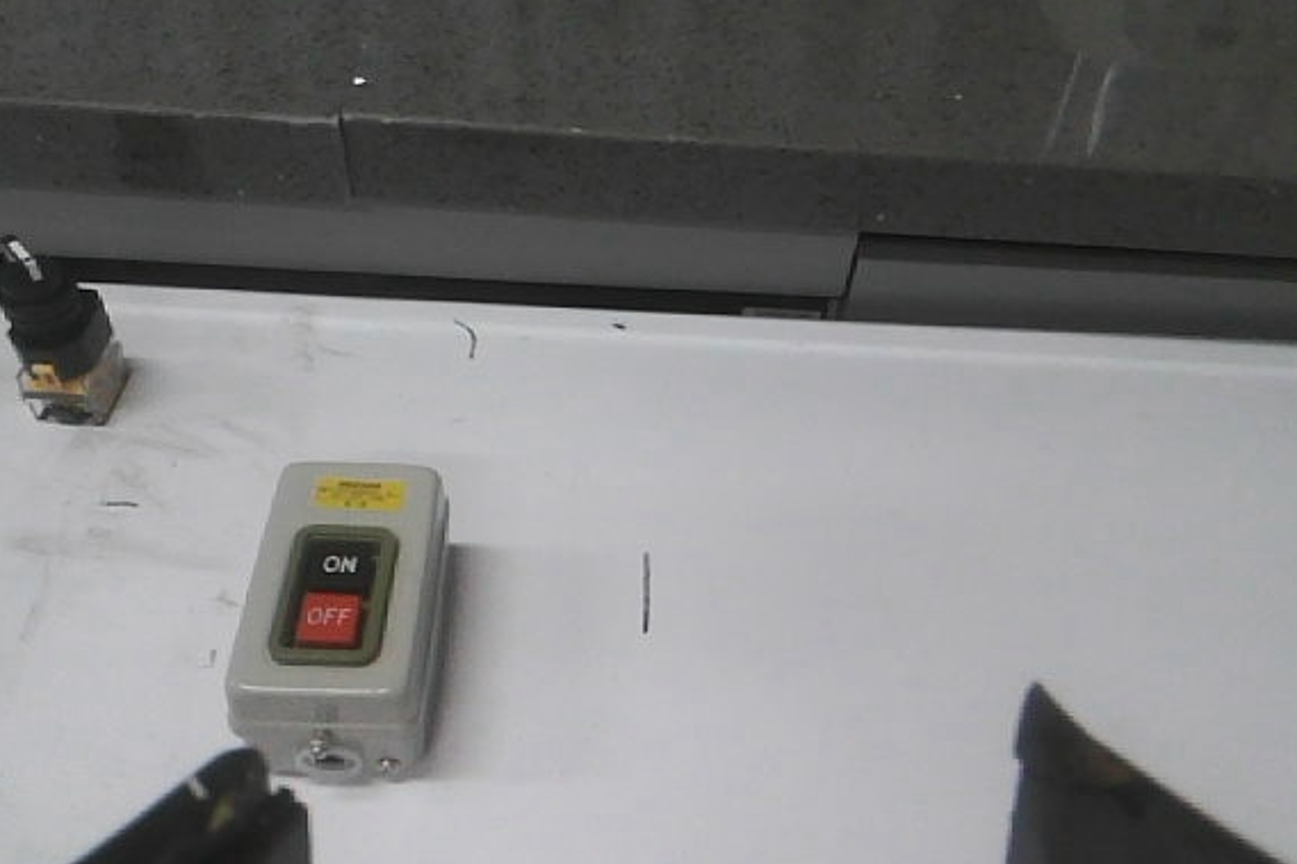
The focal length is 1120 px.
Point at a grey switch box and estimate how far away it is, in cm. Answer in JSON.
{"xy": [333, 659], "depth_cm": 33.7}
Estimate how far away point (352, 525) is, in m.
0.370
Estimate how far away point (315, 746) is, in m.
0.343
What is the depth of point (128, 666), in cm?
39.2
